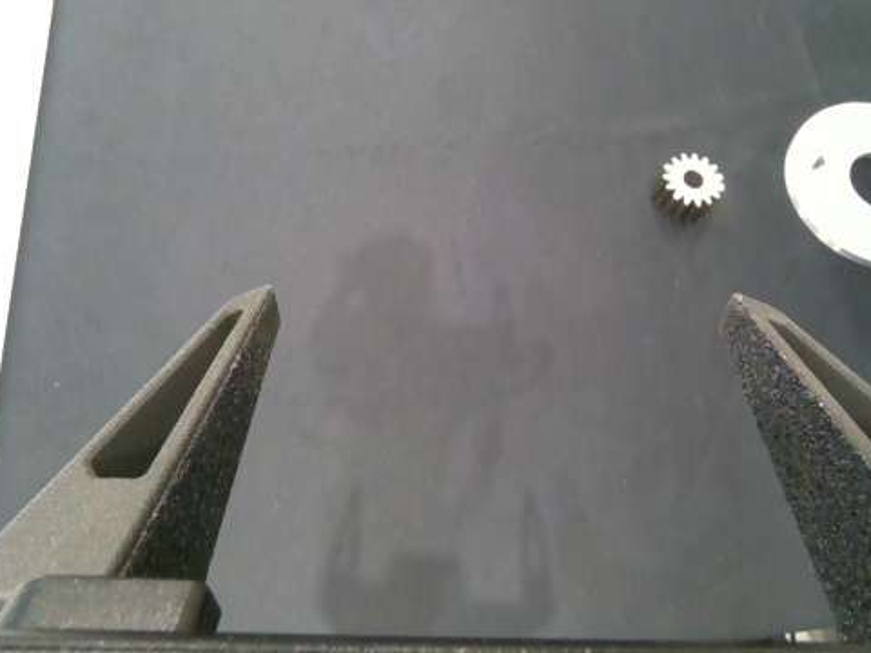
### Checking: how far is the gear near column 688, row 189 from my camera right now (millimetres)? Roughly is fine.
405 millimeters

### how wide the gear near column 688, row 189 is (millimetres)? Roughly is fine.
39 millimeters

